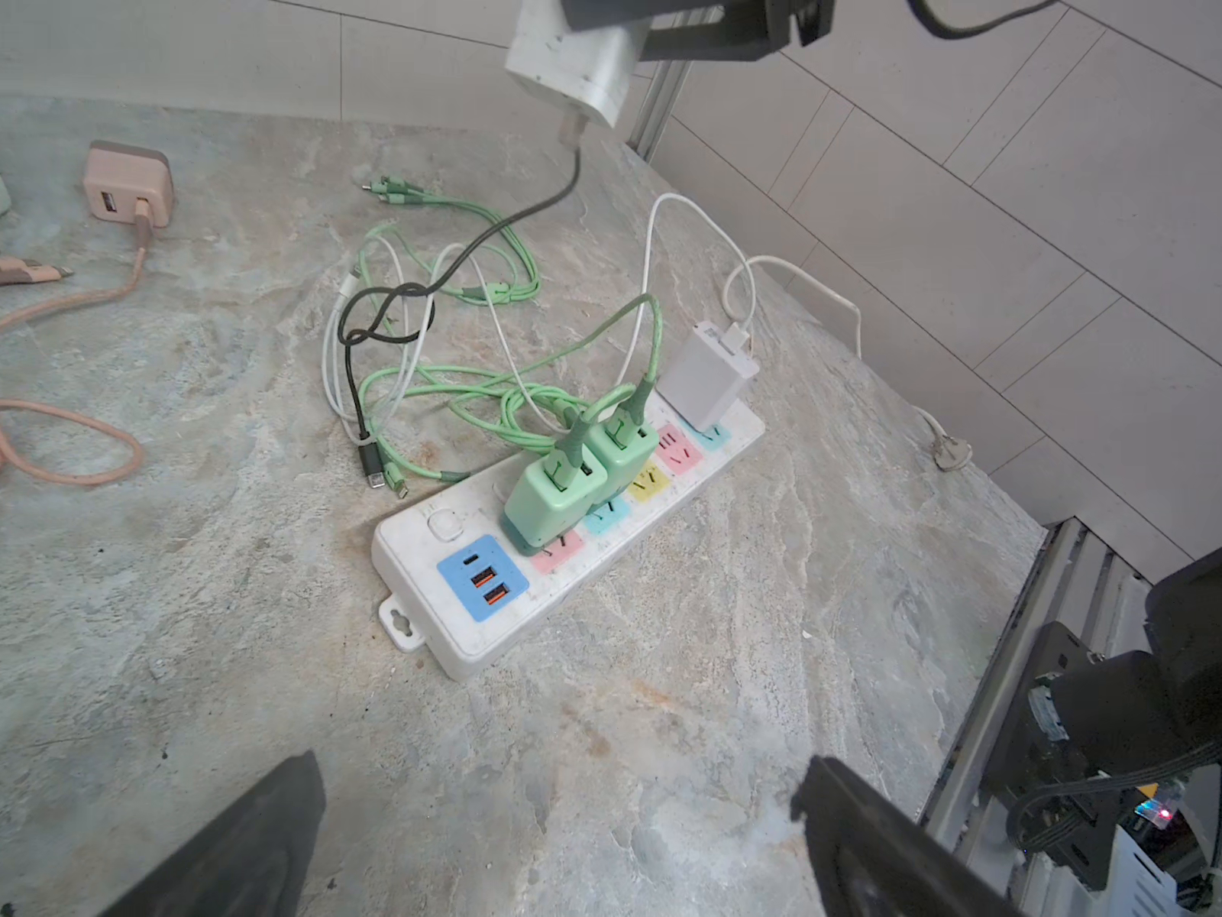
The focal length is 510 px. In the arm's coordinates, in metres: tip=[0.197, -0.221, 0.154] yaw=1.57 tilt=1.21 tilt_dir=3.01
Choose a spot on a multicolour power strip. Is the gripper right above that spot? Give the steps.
Multicolour power strip: at (407, 555)
Going straight down, the gripper lands at: (432, 883)
Gap right in the picture ≈ -0.033 m
Gap up in the picture ≈ 0.113 m
Picture right, in the arm's axes = (cos(yaw), sin(yaw)) = (cos(1.57), sin(1.57)) = (0.001, 1.000)
Picture up, in the arm's axes = (-sin(yaw), cos(yaw)) = (-1.000, 0.001)
Move = gap right * picture right + gap up * picture up = -0.033 * (0.001, 1.000) + 0.113 * (-1.000, 0.001) = (-0.113, -0.033) m
Goal = tip + move = (0.197, -0.221) + (-0.113, -0.033) = (0.084, -0.254) m
Length of the move = sqrt((-0.113)^2 + (-0.033)^2) = 0.118 m
Lined up (within 0.02 m)? 0.118 >= 0.02, so no
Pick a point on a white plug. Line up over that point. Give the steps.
White plug: at (571, 55)
Going straight down, the gripper lands at: (432, 883)
Gap right in the picture ≈ -0.007 m, after correcting for the viewing angle (in raw pixels, the point is right of the landing spot)
Gap up in the picture ≈ 0.263 m
Picture right, in the arm's axes = (cos(yaw), sin(yaw)) = (cos(1.57), sin(1.57)) = (0.001, 1.000)
Picture up, in the arm's axes = (-sin(yaw), cos(yaw)) = (-1.000, 0.001)
Move = gap right * picture right + gap up * picture up = -0.007 * (0.001, 1.000) + 0.263 * (-1.000, 0.001) = (-0.263, -0.007) m
Goal = tip + move = (0.197, -0.221) + (-0.263, -0.007) = (-0.066, -0.228) m
Length of the move = sqrt((-0.263)^2 + (-0.007)^2) = 0.263 m
Lined up before the move (within 0.02 m)? 0.263 >= 0.02, so no
